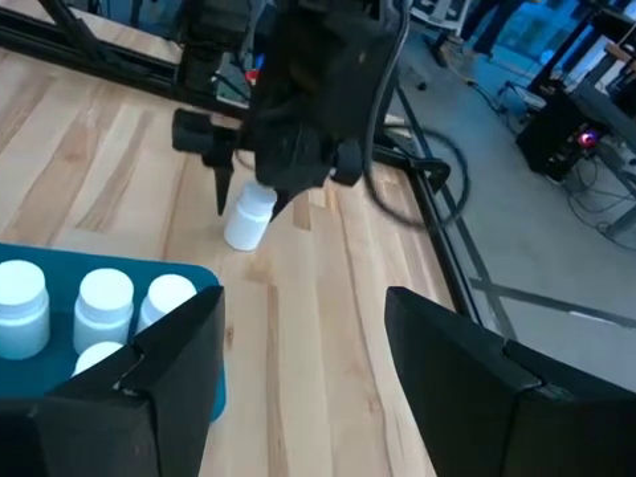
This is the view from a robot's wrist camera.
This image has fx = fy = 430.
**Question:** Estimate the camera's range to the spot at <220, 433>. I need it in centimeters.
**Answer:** 32.7 cm

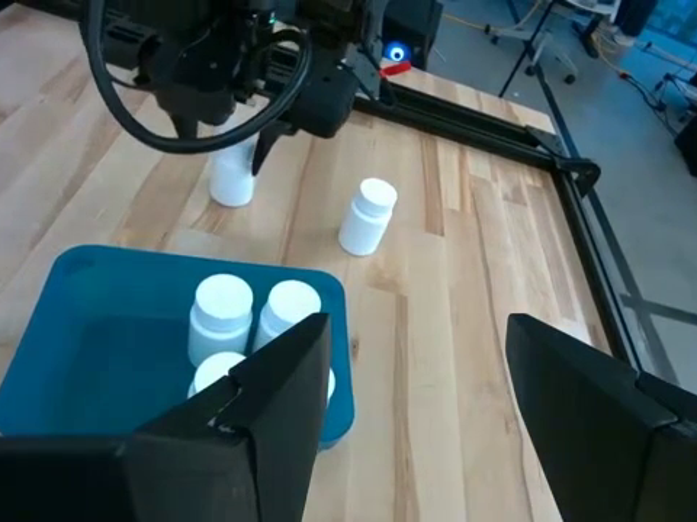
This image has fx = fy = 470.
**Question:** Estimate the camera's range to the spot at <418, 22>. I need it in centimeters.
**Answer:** 193.9 cm

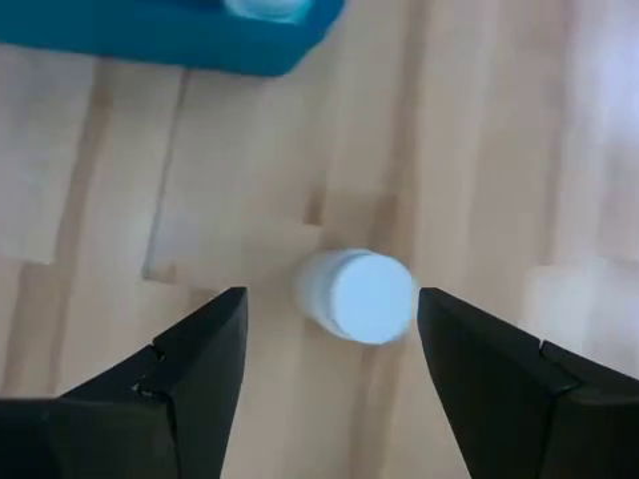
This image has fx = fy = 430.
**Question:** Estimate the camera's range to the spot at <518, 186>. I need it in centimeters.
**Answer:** 26.8 cm

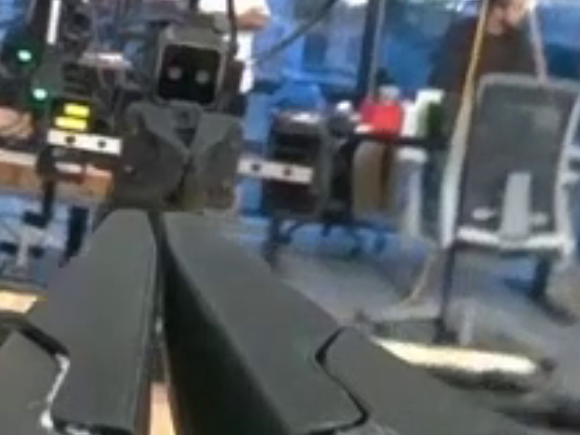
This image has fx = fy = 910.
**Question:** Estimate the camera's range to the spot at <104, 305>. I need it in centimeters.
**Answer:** 7.9 cm

